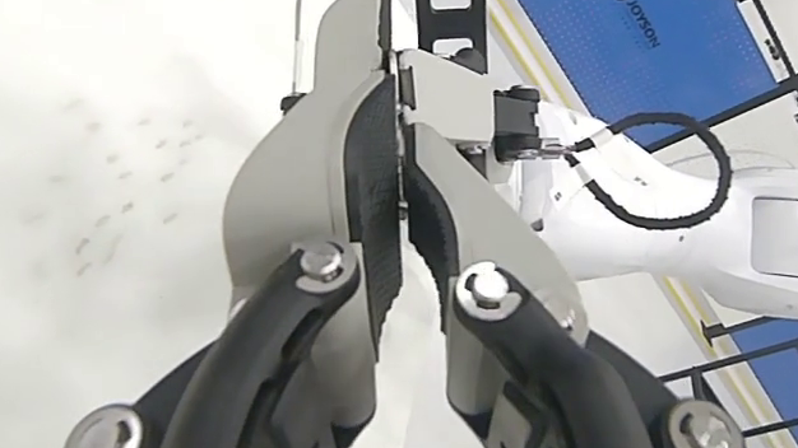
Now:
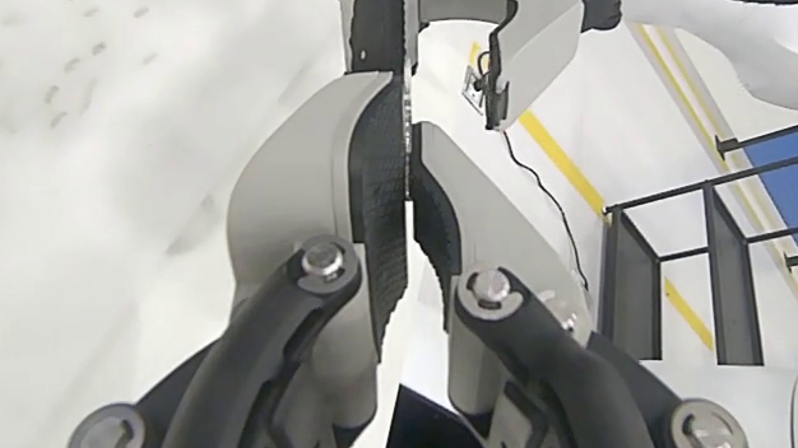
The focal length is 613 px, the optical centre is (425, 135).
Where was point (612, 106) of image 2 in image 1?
[595, 286]
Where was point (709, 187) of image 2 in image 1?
[697, 374]
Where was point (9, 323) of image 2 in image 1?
out of view
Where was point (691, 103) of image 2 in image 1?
[674, 286]
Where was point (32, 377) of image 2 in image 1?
out of view
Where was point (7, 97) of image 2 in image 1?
[45, 245]
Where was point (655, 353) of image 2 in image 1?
out of view
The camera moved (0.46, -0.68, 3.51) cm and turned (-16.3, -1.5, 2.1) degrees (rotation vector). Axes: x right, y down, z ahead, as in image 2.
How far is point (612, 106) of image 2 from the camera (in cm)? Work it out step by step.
Same point in image 1: (595, 286)
Lens distortion: small
With the camera's turn undone = (595, 286) rotated by (16.3, 1.5, -2.1) degrees = (610, 103)
Shift in y = 103 - 106 = -3 px, too small to triangulate
Depth by eye ≈ 285.9 cm
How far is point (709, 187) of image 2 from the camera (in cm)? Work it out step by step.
Same point in image 1: (697, 374)
Lens distortion: small
With the camera's turn undone = (697, 374) rotated by (16.3, 1.5, -2.1) degrees = (704, 181)
Shift in y = 181 - 187 = -6 px, too small to triangulate
Depth by eye ≈ 212.2 cm
